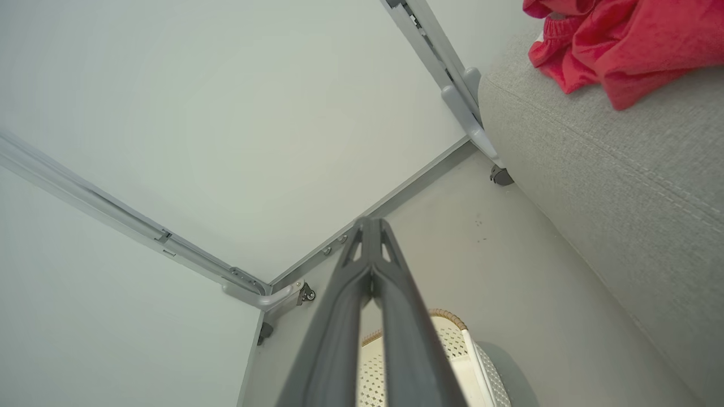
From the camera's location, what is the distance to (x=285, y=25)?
2.056 feet

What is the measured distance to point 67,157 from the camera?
2.480ft

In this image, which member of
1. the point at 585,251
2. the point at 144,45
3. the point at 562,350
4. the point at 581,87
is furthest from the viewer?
the point at 144,45

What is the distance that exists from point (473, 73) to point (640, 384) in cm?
66.6

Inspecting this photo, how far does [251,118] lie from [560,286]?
781mm

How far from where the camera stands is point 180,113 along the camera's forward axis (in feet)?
2.353

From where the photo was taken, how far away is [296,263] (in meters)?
1.040

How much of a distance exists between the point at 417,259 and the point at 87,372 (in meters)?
0.782

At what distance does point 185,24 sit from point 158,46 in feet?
0.284

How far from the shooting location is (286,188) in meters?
0.861

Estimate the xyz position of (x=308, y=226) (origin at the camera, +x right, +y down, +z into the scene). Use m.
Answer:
(-0.180, 0.081, 0.950)

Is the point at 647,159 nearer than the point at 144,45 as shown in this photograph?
Yes

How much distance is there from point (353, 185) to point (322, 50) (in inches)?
14.97

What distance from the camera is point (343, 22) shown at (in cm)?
63.0

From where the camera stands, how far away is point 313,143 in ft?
2.576

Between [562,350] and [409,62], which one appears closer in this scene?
[562,350]

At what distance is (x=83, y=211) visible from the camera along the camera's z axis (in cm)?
71.8

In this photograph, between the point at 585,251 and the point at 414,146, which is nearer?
the point at 585,251

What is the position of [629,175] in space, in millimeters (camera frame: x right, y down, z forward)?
(201, -21, 201)

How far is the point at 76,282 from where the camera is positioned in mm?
624

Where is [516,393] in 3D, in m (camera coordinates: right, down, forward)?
(0.242, 0.296, 0.423)

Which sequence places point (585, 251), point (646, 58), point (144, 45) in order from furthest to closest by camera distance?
1. point (144, 45)
2. point (585, 251)
3. point (646, 58)

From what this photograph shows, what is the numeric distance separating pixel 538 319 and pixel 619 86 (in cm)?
40.5
